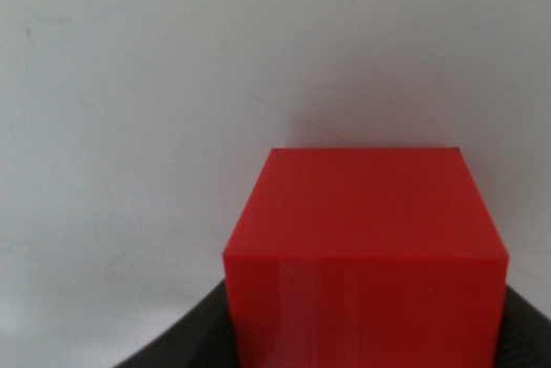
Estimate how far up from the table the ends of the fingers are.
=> Approximately 3.5 cm.
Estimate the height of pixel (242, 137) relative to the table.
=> Approximately 0.0 cm.
